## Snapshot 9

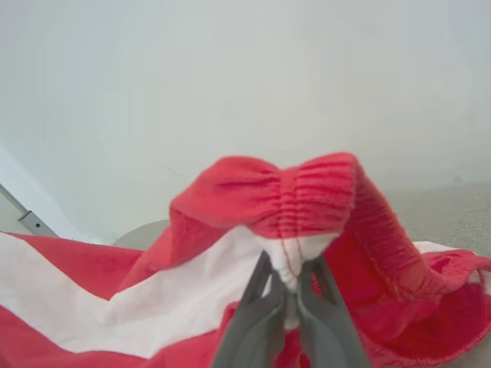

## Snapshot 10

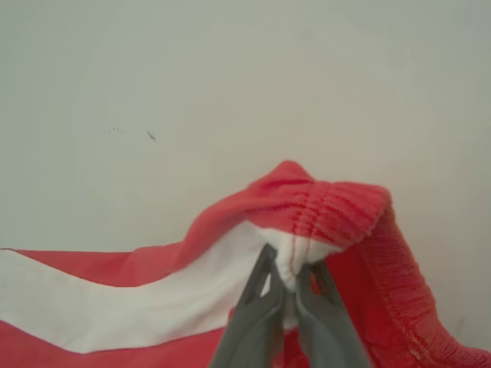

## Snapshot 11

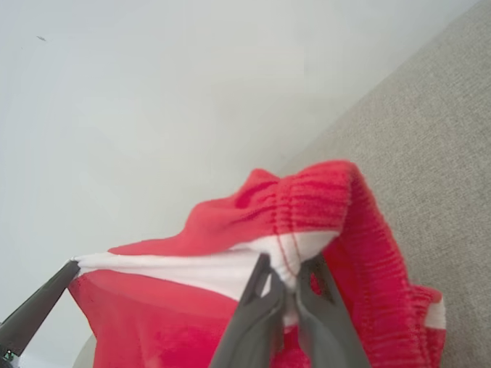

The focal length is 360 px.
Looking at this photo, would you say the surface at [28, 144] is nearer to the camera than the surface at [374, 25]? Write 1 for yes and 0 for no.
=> 0
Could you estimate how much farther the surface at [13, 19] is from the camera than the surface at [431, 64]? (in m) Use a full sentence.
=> Relative to the surface at [431, 64], the surface at [13, 19] is further back by 0.204 meters.
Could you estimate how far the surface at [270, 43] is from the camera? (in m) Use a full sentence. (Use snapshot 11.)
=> Looking through the camera, the surface at [270, 43] is about 0.402 meters away.
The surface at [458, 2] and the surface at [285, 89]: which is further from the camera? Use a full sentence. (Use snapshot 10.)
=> Of the surface at [458, 2] and the surface at [285, 89], the one with the larger depth is the surface at [285, 89].
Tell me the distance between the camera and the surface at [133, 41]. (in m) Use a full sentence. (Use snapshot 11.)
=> Measured from the camera, the surface at [133, 41] is 0.414 meters away.
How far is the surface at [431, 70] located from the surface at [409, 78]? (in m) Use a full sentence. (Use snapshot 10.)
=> The actual distance between the surface at [431, 70] and the surface at [409, 78] is close to 0.012 meters.
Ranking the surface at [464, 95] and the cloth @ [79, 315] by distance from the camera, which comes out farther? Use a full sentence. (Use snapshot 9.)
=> Measured from the camera, the farther of the surface at [464, 95] and the cloth @ [79, 315] is the surface at [464, 95].
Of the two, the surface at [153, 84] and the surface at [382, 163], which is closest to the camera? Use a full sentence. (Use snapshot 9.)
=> When the surface at [153, 84] and the surface at [382, 163] are compared by distance to the camera, the closer is the surface at [382, 163].
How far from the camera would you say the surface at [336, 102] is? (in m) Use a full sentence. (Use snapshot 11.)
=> The estimated depth of the surface at [336, 102] from the camera is 0.443 meters.
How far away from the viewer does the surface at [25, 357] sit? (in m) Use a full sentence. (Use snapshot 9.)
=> From the lens, the surface at [25, 357] is about 0.167 meters away.
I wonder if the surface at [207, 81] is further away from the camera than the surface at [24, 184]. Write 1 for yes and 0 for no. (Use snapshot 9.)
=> 0
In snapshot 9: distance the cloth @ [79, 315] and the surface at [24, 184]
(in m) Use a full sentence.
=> The direct distance between the cloth @ [79, 315] and the surface at [24, 184] works out to 1.056 meters.
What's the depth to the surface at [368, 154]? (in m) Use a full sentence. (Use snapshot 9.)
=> From where the picture was taken, the surface at [368, 154] is about 0.503 meters away.
